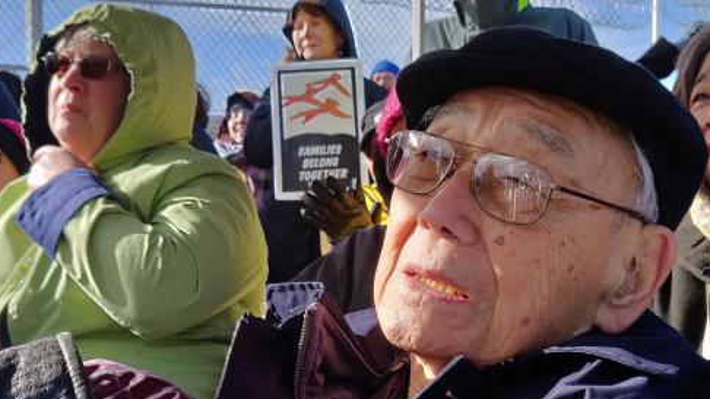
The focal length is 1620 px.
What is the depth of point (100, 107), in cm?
207.1
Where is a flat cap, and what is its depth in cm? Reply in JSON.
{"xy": [582, 89], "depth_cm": 121.3}
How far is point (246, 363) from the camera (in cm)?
127.0
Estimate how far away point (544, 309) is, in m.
1.239
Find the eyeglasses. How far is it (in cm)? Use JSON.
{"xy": [487, 177], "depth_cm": 125.0}
